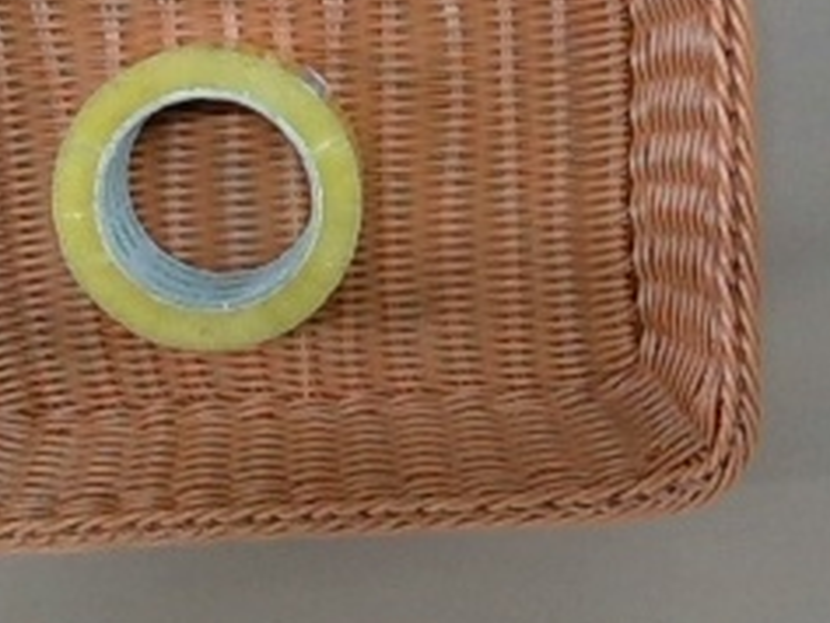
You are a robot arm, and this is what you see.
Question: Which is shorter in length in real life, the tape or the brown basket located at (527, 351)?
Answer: tape

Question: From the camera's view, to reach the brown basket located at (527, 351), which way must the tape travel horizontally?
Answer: right

